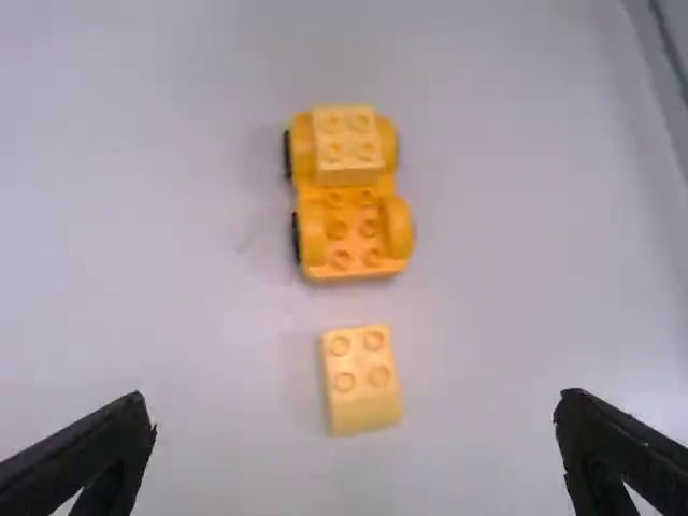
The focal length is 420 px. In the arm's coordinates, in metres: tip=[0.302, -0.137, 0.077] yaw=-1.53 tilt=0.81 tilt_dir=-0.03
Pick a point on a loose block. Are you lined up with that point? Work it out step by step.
Loose block: pixel (361, 382)
Where the gripper would land if it went straight down: (339, 414)
Gap right in the image ~ 0.011 m
Gap up in the image ~ 0.015 m
Image right, in the arm's axes = (cos(yaw), sin(yaw)) = (cos(-1.53), sin(-1.53)) = (0.041, -0.999)
Image up, in the arm's axes = (-sin(yaw), cos(yaw)) = (0.999, 0.041)
Move = gap right * image right + gap up * image up = 0.011 * (0.041, -0.999) + 0.015 * (0.999, 0.041) = (0.015, -0.010) m
New position = tip + move = (0.302, -0.137) + (0.015, -0.010) = (0.317, -0.147) m
Distance to move = sqrt(0.015**2 + (-0.010)**2) = 0.018 m
Lined up (within 0.02 m)? 0.018 < 0.02, so yes
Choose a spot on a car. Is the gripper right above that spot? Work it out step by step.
Car: pixel (352, 231)
Where the gripper would land if it went straight down: (339, 414)
Gap right in the image ~ 0.007 m
Gap up in the image ~ 0.087 m
Image right, in the arm's axes = (cos(yaw), sin(yaw)) = (cos(-1.53), sin(-1.53)) = (0.041, -0.999)
Image up, in the arm's axes = (-sin(yaw), cos(yaw)) = (0.999, 0.041)
Move = gap right * image right + gap up * image up = 0.007 * (0.041, -0.999) + 0.087 * (0.999, 0.041) = (0.087, -0.003) m
New position = tip + move = (0.302, -0.137) + (0.087, -0.003) = (0.389, -0.140) m
Distance to move = sqrt(0.087**2 + (-0.003)**2) = 0.087 m
Lined up (within 0.02 m)? 0.087 >= 0.02, so no
